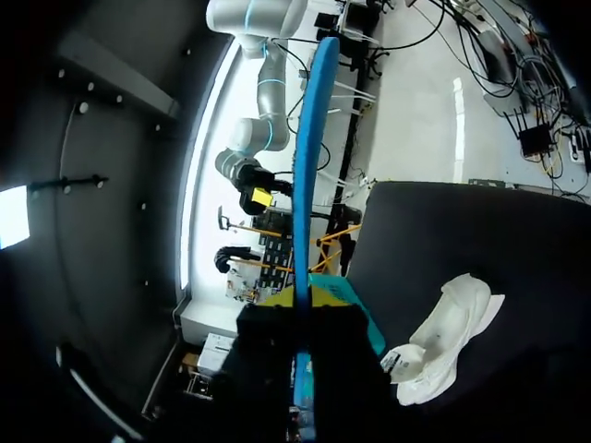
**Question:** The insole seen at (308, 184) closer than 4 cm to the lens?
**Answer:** No.

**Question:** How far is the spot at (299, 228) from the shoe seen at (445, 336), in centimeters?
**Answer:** 28 cm.

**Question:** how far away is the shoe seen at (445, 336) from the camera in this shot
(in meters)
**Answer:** 0.18 m.

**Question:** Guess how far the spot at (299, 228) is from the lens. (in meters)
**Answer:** 0.09 m.

